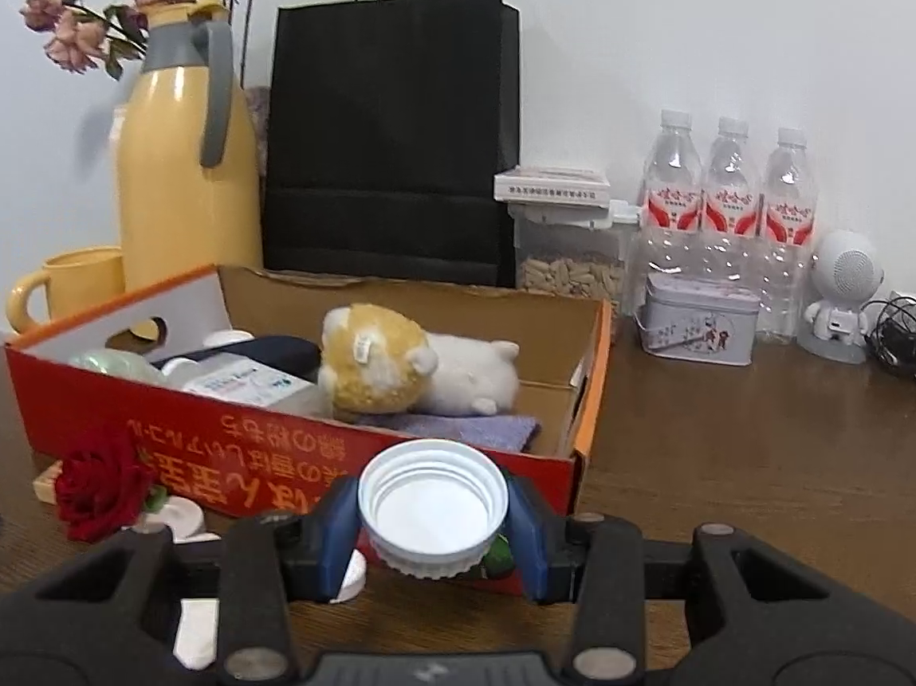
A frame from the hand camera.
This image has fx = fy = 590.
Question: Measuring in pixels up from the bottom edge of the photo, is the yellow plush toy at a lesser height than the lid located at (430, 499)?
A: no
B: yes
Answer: A: no

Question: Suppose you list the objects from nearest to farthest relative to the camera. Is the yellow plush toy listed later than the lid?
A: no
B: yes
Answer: B: yes

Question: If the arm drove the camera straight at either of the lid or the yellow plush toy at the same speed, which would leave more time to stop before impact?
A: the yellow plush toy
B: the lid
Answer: A: the yellow plush toy

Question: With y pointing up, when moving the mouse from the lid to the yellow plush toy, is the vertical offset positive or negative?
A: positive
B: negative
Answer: A: positive

